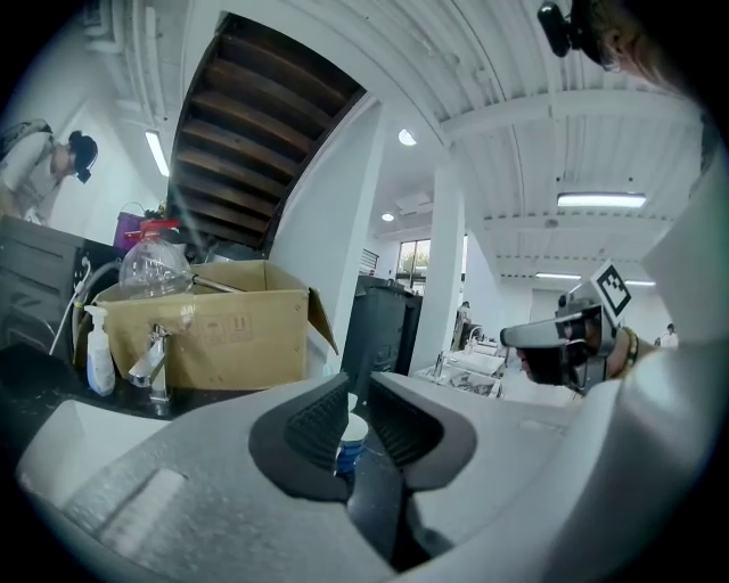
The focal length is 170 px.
What's the camera depth reading for the spot at (418, 280)? A rough figure will do.
6.1 m
What's the camera depth reading for the spot at (416, 263)? A rough figure will do.
6.3 m
What's the camera depth reading for the spot at (409, 213)? A rough figure will do.
5.9 m
What's the camera depth reading for the spot at (473, 354)? A rough figure will do.
1.7 m
